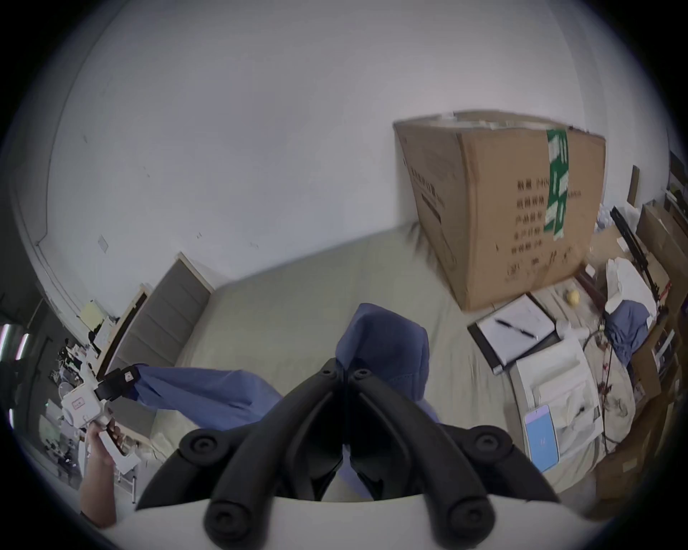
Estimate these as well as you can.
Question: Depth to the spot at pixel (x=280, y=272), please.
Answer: 1127 mm

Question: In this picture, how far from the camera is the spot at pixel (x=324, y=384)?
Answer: 83 mm

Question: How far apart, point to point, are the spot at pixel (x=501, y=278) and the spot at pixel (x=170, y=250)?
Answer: 1871 mm

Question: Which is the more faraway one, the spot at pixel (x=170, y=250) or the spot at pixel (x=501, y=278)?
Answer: The spot at pixel (x=170, y=250)

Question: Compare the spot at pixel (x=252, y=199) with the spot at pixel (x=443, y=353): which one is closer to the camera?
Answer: The spot at pixel (x=443, y=353)

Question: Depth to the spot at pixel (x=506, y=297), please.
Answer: 506 mm

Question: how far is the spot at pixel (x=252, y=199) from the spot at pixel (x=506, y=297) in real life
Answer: 1184 mm

